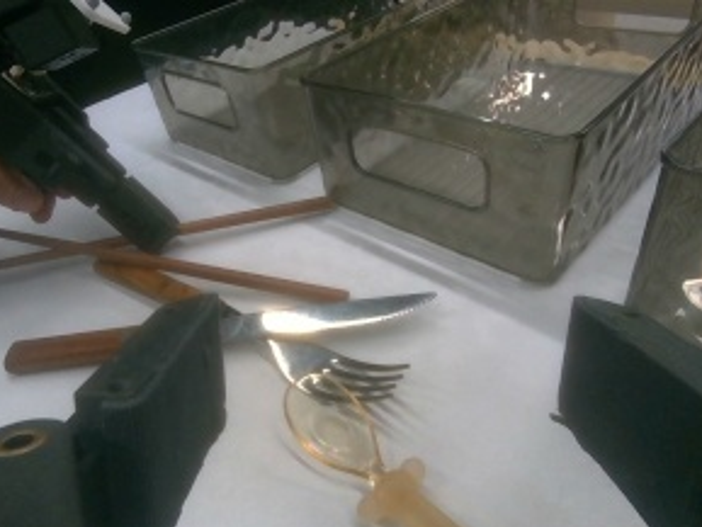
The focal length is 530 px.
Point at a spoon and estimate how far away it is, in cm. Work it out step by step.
Position in the image: (331, 423)
Edges: (366, 519), (423, 469)
Apparent size = √((423 − 366)² + (519 − 469)²) = 76 px
Real size ≈ 2.7 cm
Distance from the camera = focal length × real size ÷ apparent size = 530 × 2.7 ÷ 76 = 18.8 cm
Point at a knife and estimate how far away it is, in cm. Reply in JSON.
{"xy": [35, 355], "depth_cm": 24.7}
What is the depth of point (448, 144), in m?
0.235
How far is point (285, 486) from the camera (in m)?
0.192
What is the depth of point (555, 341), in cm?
22.5
